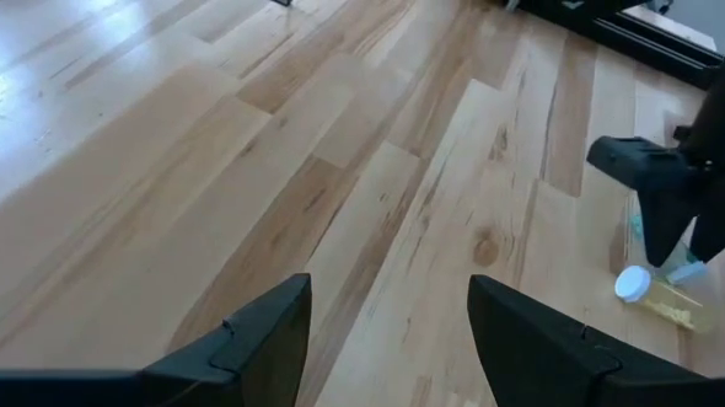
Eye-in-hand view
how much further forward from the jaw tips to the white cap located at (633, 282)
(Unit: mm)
Something like 163 mm.
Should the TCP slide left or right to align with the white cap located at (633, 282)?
For the white cap located at (633, 282), it's right.
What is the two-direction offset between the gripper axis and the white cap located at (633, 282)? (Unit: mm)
Shift 190 mm to the right and 84 mm down.
